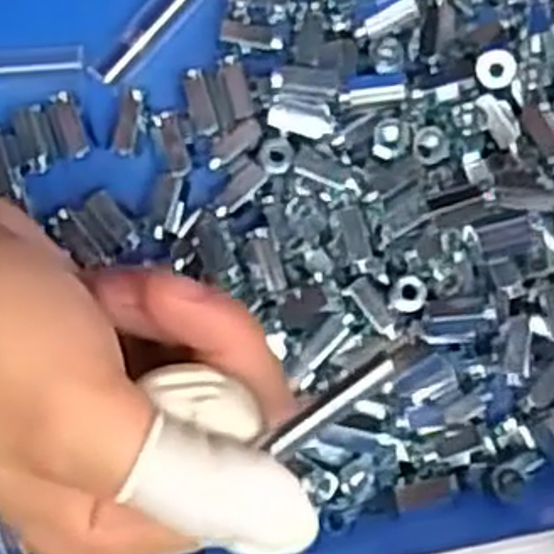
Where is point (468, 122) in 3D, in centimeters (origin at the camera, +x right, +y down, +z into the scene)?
(6.0, -4.8, 33.4)

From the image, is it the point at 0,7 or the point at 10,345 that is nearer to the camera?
the point at 10,345

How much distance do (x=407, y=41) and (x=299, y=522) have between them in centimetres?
18.0

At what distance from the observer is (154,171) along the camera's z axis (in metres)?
0.351

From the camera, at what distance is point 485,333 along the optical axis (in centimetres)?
34.3

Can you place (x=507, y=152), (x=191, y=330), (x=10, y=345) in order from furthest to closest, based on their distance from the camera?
1. (x=507, y=152)
2. (x=191, y=330)
3. (x=10, y=345)

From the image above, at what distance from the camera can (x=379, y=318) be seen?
0.334m

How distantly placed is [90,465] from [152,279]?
4.7 cm

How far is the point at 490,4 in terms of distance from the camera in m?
0.351

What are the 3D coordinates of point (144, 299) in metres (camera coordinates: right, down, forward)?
(-0.030, 0.005, 0.244)

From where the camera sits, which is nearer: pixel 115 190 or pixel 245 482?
pixel 245 482

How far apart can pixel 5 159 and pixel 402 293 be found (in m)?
0.135

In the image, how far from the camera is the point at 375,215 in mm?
338

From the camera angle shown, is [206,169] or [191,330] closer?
[191,330]

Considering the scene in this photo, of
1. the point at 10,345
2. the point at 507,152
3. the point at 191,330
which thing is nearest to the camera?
the point at 10,345

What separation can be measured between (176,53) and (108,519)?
17.6cm

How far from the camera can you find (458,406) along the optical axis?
34.4 centimetres

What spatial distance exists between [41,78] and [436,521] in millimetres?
188

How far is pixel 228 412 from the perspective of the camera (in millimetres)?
232

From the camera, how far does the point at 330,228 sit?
0.340m

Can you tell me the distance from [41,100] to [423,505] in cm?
17.7

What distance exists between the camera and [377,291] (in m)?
0.336

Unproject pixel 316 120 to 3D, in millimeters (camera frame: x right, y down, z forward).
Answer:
(13, -49, 336)
